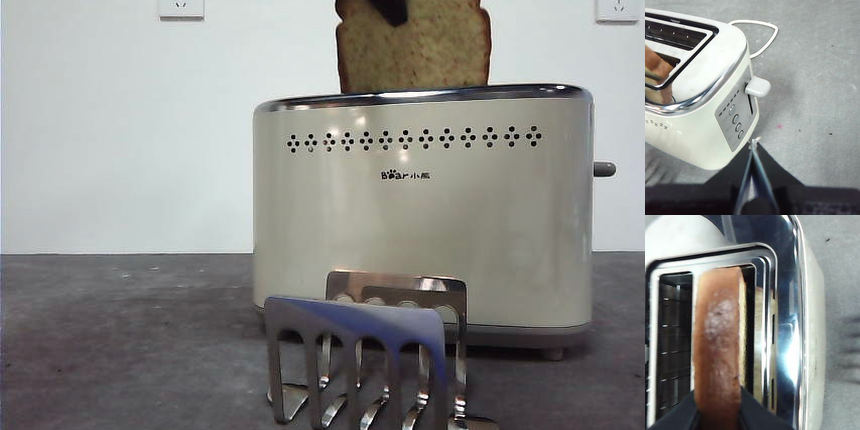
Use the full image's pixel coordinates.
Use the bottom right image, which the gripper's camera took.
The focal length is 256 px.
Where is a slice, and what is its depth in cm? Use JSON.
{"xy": [717, 343], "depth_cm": 8.8}
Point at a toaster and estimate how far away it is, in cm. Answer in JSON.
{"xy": [788, 309], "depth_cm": 17.4}
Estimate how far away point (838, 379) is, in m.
0.32
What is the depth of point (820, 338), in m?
0.26
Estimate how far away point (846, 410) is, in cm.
31.9
